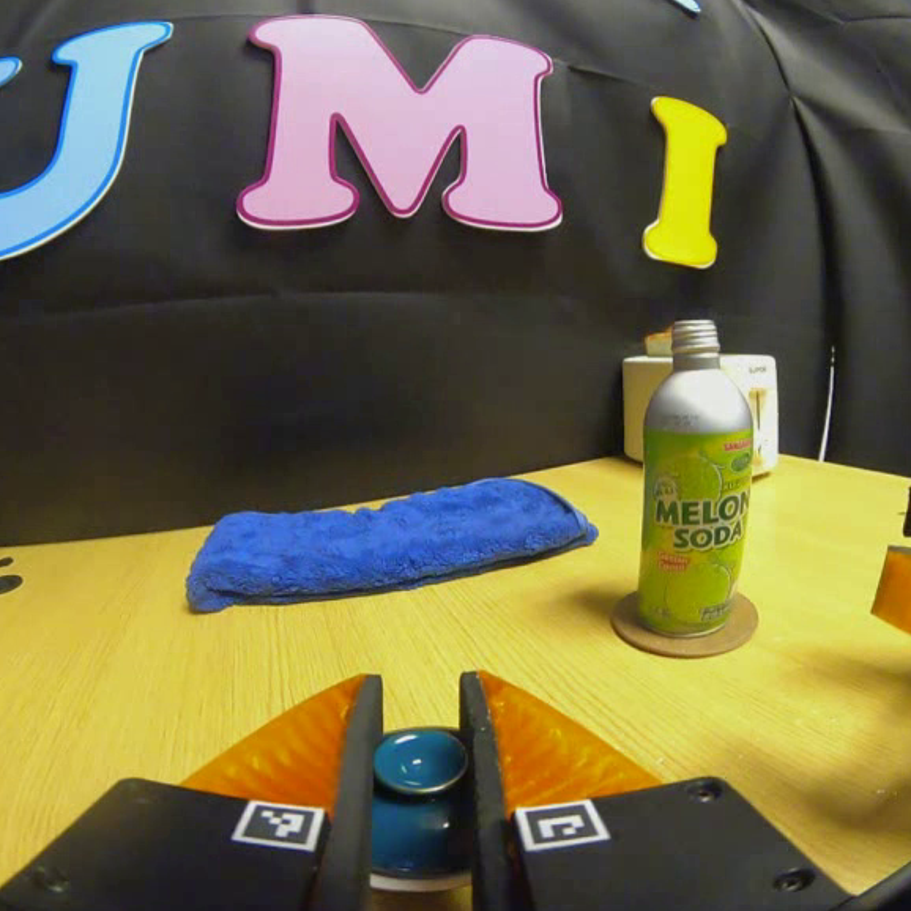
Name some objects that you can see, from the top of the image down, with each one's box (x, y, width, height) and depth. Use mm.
pink letter M: [236, 16, 325, 214], 382 mm
yellow letter I: [643, 96, 85, 172], 583 mm
green melon soda bottle: [638, 320, 115, 317], 218 mm
white box: [621, 355, 158, 121], 476 mm
blue towel: [188, 479, 409, 133], 424 mm
round brown coaster: [610, 591, 148, 66], 239 mm

